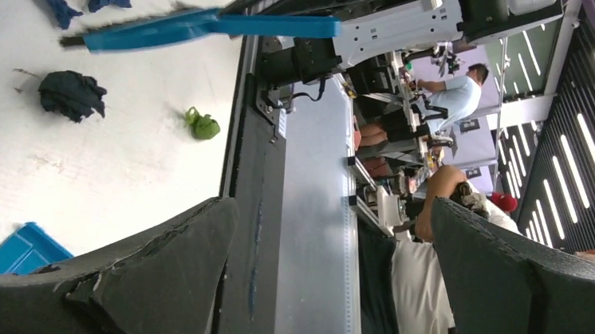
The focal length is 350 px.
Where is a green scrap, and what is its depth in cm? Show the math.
Pixel: (202, 123)
Edge pixels: (187, 110), (213, 136)
Size in pixels = √((213 - 187)² + (136 - 110)²) = 37 px
Physical size ≈ 4.3 cm
Depth = focal length × physical size / size in pixels = 350 × 4.3 / 37 = 40.7 cm
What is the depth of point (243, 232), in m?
0.493
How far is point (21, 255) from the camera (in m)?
0.235
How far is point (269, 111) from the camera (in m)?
0.602
